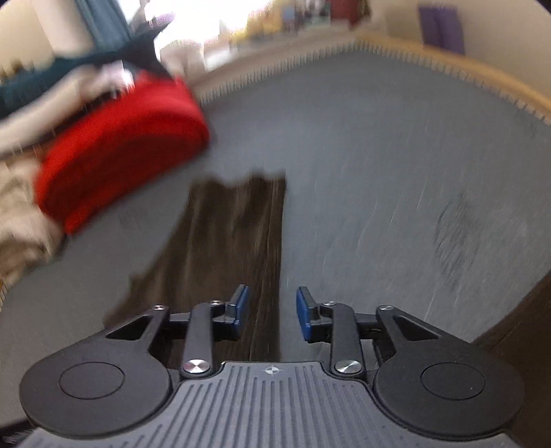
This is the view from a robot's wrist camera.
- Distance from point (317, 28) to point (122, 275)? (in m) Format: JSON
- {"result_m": 1.358}
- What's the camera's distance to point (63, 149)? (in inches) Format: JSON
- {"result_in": 22.0}
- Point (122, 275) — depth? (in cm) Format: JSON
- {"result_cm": 49.3}
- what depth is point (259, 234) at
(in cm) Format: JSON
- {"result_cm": 42.3}
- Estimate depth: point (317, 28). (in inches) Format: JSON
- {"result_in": 39.0}
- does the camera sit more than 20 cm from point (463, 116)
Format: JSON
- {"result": true}
